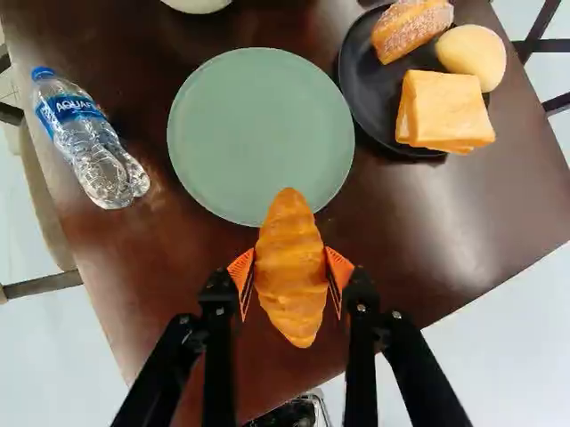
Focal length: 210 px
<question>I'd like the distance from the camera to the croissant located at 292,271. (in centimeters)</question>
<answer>Estimated at 16.7 cm.</answer>
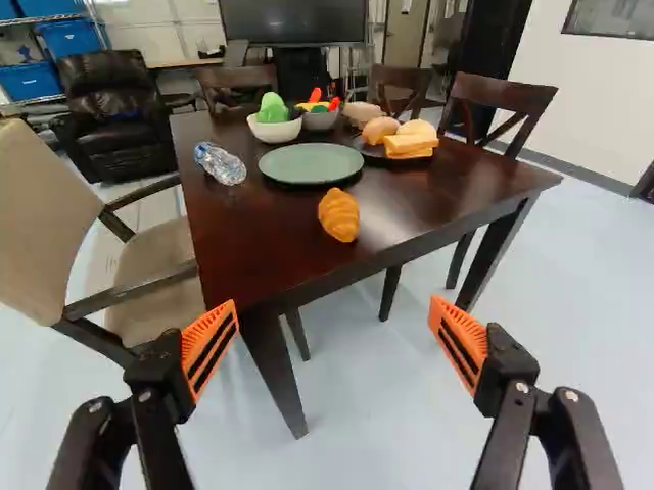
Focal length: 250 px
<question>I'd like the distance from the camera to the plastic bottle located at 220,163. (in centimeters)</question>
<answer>Estimated at 50.0 cm.</answer>
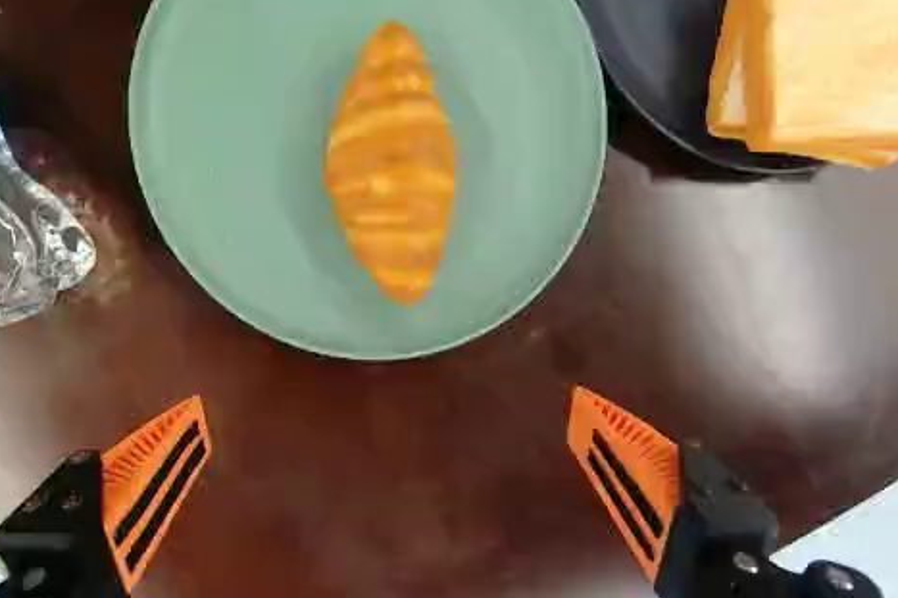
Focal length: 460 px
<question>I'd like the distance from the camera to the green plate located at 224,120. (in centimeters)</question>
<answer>Estimated at 24.7 cm.</answer>
